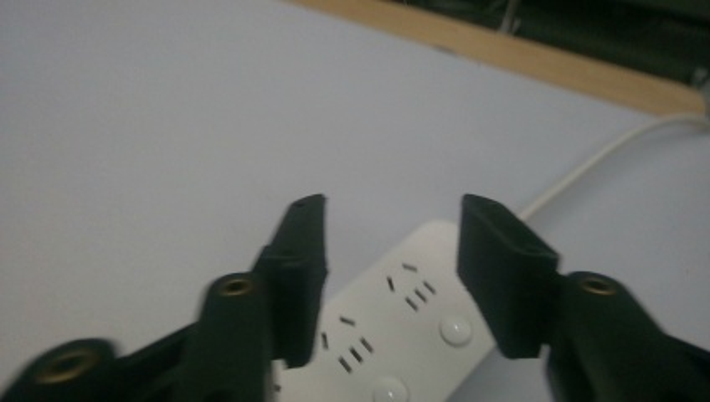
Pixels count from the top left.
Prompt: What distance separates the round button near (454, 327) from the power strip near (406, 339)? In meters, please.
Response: About 0.023 m, straight-line.

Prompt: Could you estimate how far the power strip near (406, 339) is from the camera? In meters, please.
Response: Estimated at 0.165 m.

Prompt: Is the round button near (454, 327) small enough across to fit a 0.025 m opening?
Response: yes

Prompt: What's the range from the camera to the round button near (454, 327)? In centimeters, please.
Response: About 16.7 cm.

